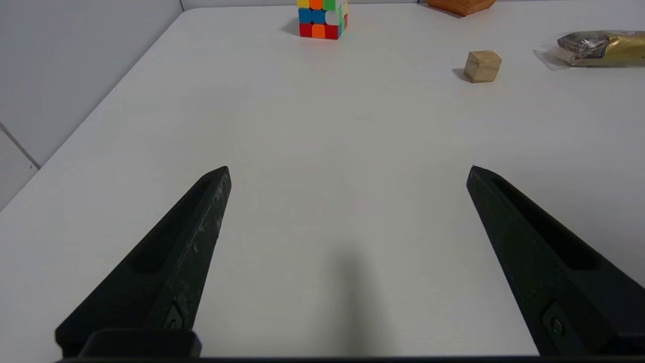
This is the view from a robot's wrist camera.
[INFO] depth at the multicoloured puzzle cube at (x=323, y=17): 0.451 m
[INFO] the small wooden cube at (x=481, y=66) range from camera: 0.355 m
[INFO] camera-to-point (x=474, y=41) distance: 0.453 m
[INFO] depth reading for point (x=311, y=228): 0.242 m
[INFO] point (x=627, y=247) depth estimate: 0.217 m
